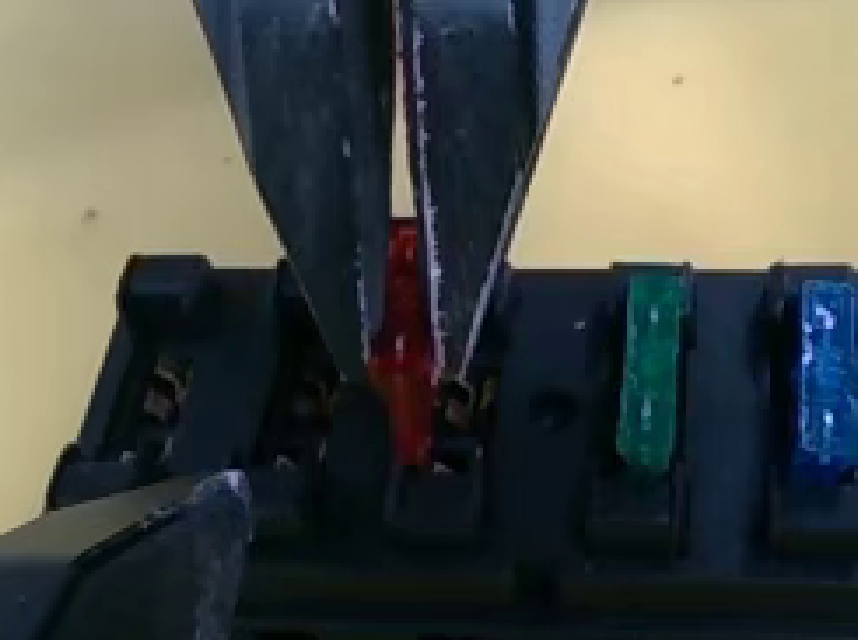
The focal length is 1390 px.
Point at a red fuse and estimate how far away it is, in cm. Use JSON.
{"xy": [400, 365], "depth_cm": 11.0}
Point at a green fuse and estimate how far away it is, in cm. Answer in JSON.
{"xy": [660, 295], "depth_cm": 12.2}
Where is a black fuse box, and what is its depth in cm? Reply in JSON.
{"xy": [520, 610], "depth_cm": 11.7}
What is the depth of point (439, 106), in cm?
10.0
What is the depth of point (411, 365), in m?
0.11
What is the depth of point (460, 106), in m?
0.10
